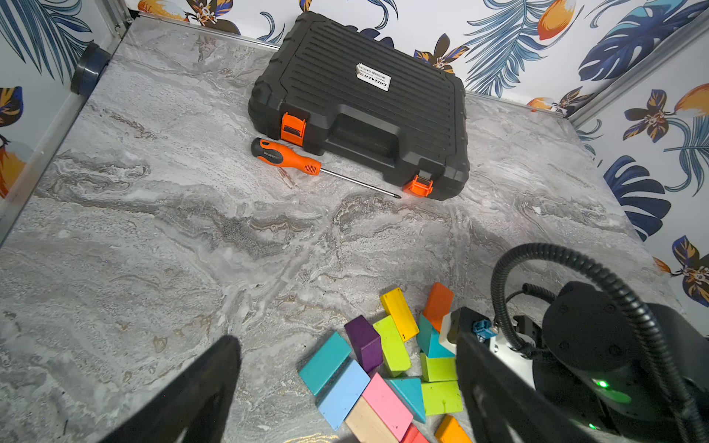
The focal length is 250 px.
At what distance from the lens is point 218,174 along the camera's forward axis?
372mm

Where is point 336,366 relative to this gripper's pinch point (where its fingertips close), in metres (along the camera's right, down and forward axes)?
(-0.015, 0.122, 0.196)

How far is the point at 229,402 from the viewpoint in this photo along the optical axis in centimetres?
8.9

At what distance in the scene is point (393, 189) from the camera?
0.448 meters

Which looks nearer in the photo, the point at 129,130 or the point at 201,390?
the point at 201,390

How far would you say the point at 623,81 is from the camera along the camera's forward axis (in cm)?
69.0

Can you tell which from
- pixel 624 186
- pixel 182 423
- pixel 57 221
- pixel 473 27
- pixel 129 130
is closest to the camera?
pixel 182 423

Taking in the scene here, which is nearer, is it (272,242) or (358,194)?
(272,242)

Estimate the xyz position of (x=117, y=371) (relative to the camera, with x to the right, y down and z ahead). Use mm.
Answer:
(-234, 154, 250)

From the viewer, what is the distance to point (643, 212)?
65.8 cm

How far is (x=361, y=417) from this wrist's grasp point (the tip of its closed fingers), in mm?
250

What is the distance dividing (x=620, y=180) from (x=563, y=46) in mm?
401

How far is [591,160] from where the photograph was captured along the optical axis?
26.21 inches

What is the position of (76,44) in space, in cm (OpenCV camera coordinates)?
(-44.7, -25.2, 40.5)

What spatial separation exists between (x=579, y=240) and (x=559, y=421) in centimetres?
62.0

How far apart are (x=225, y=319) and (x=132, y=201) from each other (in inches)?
7.57

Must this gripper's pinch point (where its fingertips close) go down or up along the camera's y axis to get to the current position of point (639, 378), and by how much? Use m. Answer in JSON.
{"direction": "down", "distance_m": 0.048}

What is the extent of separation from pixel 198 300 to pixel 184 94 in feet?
1.067

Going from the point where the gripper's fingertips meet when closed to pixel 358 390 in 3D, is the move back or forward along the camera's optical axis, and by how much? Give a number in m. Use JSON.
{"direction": "forward", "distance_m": 0.189}

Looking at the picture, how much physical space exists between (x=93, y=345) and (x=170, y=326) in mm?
67

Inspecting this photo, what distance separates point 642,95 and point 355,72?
81.1 centimetres

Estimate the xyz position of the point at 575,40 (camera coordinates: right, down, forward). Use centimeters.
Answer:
(55.8, -38.9, 60.8)

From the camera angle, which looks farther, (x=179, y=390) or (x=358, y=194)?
(x=358, y=194)

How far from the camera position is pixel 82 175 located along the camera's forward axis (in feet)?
1.055

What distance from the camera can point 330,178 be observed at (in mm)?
423

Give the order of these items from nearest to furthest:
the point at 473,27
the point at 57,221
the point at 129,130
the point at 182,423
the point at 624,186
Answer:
the point at 182,423, the point at 57,221, the point at 129,130, the point at 473,27, the point at 624,186

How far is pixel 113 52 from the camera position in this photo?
44.4cm
